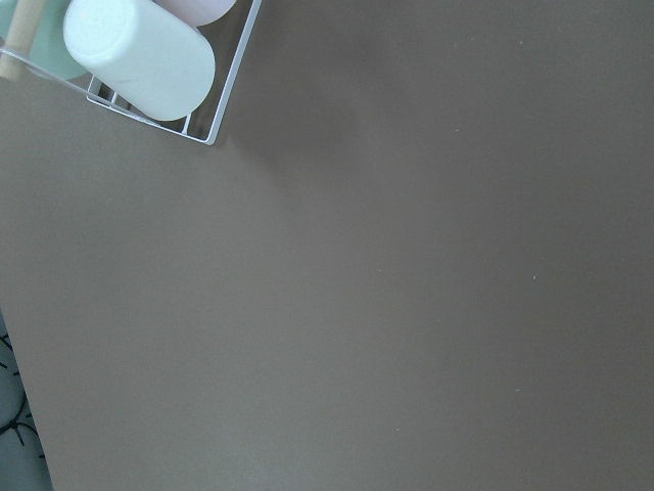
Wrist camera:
[request] the depth at the cup rack at pixel (213, 133)?
[reply] 44.8 centimeters.
[request] Quick sanity check: the point at (151, 284) more than 20 centimeters out from the camera? Reply YES or NO.
[reply] YES.
[request] Give me the depth of the point at (286, 305).
[reply] 44.8 centimeters.
[request] I want to know how far the point at (391, 310) is from the camera.
[reply] 43.4 centimeters.
[request] Please report the distance between the lens and the point at (198, 224).
[reply] 45.8 centimeters.
[request] Say how far the cup rack at pixel (213, 133) is from the point at (391, 310).
[reply] 23.5 centimeters.
[request] Camera distance of the point at (114, 253)?
[reply] 47.1 centimeters.
